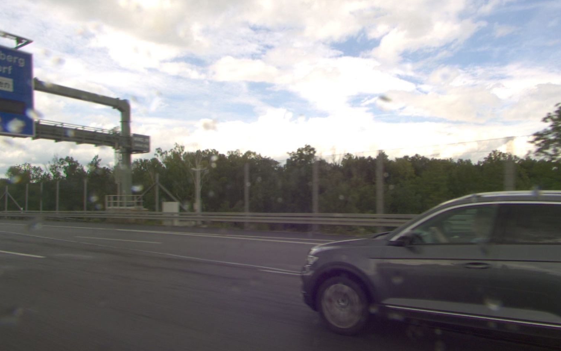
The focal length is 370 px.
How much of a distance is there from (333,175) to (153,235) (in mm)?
36915

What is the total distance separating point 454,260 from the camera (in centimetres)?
335

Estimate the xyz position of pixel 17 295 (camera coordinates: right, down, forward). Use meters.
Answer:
(-4.35, 1.91, 6.16)

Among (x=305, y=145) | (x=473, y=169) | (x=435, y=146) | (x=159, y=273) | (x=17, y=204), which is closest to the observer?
(x=159, y=273)

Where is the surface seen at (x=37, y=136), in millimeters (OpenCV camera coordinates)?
(-16643, -2514, 26109)

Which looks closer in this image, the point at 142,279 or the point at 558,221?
the point at 558,221

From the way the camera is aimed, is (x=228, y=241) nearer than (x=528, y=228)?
No

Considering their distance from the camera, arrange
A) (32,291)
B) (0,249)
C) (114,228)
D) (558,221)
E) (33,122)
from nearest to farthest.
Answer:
(558,221) < (32,291) < (0,249) < (114,228) < (33,122)

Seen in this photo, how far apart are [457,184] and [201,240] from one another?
67.3 meters

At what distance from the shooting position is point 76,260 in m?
9.76

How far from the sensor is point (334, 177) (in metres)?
58.6

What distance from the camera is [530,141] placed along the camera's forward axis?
39734 millimetres

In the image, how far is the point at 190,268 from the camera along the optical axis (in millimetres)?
8453

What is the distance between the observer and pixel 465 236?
14.4 feet

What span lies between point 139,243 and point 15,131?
57.0 feet

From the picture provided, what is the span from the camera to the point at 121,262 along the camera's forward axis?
9.17 metres

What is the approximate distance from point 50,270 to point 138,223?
22049mm

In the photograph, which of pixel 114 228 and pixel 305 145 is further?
pixel 305 145

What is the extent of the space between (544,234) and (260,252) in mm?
8479

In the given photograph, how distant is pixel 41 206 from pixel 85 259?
4335 cm

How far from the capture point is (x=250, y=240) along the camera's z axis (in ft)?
47.7

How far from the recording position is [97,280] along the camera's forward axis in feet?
23.8

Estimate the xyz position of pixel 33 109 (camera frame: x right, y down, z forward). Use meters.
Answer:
(-16.71, -4.25, 26.00)
